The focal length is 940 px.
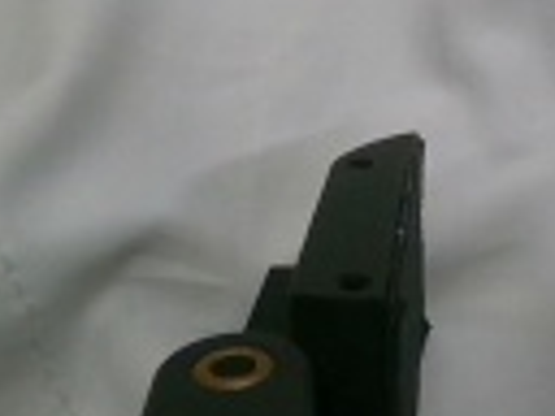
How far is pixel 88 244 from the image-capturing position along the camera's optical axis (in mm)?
95

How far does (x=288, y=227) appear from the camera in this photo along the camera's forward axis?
0.10 metres

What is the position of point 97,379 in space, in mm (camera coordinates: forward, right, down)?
(95, -16, 16)

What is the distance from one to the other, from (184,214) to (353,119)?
0.080 ft

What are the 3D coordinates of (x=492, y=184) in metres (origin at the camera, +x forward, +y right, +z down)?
(0.111, 0.026, -0.003)

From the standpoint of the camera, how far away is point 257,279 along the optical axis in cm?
10.0

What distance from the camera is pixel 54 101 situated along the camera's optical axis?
0.322ft

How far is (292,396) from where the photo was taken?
2.60 inches

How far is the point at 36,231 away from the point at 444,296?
0.04 metres

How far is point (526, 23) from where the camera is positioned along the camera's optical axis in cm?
12.5

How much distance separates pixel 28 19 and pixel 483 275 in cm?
5.5

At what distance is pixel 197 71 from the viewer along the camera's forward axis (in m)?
0.11

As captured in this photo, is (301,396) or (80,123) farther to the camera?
(80,123)

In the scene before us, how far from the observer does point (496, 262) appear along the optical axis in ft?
0.35

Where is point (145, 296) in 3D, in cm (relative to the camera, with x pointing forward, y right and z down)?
(9.8, -1.3, 0.9)

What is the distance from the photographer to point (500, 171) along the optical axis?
0.11m

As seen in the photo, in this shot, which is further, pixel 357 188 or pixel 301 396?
pixel 357 188
